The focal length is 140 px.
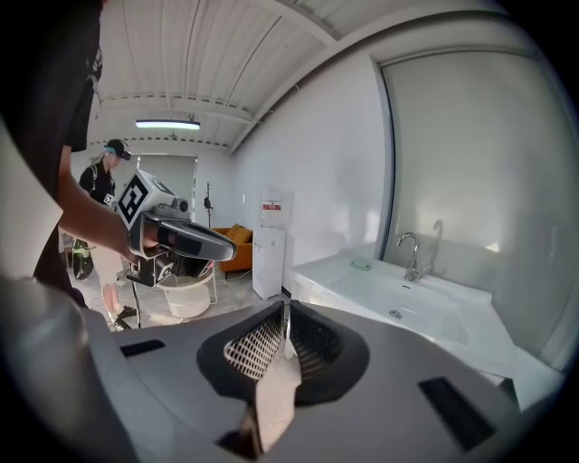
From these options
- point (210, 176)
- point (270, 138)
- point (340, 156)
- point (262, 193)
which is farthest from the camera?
point (210, 176)

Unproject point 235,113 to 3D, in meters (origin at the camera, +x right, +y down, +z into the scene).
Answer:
(-0.935, -2.119, 1.844)

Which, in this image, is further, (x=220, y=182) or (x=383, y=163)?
(x=220, y=182)

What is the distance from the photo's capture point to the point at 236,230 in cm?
255.3

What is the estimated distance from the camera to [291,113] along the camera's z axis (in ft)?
4.527

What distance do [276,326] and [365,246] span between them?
91.4 cm

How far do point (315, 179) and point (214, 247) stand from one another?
3.891ft

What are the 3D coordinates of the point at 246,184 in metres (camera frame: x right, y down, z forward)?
(-0.865, -1.003, 2.624)

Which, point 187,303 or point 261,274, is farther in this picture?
point 261,274

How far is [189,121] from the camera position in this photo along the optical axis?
5.166 feet

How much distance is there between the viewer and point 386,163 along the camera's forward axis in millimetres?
705

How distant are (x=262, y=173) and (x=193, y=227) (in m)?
2.071

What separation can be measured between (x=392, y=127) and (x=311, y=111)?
0.830 meters

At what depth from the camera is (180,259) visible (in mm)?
179

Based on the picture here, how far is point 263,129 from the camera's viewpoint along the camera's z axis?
198.9cm

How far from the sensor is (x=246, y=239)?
6.999ft

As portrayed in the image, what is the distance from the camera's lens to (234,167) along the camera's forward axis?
3396mm
